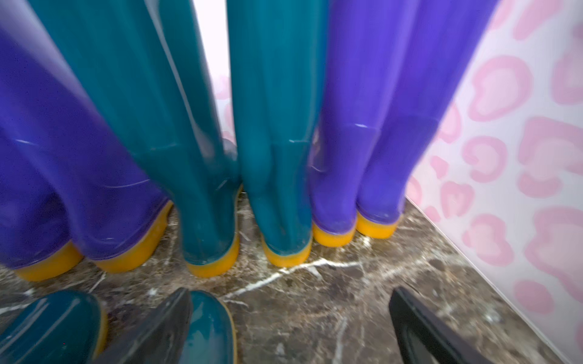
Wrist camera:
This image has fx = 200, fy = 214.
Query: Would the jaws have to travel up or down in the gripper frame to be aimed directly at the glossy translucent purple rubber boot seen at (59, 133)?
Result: You'd move up.
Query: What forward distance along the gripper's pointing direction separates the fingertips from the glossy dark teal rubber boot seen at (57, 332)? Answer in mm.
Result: About 22 millimeters.
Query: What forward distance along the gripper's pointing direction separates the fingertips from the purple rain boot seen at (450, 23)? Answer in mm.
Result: About 94 millimeters.
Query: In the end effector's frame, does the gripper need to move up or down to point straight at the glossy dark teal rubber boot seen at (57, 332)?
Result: Move down.
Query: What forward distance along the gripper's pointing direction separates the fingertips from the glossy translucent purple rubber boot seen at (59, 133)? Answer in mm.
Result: About 77 millimeters.
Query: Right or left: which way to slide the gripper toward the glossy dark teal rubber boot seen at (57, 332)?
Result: The answer is left.
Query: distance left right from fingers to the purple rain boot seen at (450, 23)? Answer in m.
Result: Roughly 0.100 meters right.
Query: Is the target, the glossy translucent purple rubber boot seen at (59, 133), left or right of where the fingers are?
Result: Left.
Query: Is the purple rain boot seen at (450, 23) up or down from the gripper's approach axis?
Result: Move up.
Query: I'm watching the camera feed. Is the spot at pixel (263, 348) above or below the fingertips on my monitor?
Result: In the photo, the spot at pixel (263, 348) is below the fingertips.
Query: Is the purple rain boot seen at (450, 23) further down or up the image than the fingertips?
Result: The purple rain boot seen at (450, 23) is further up in the image.
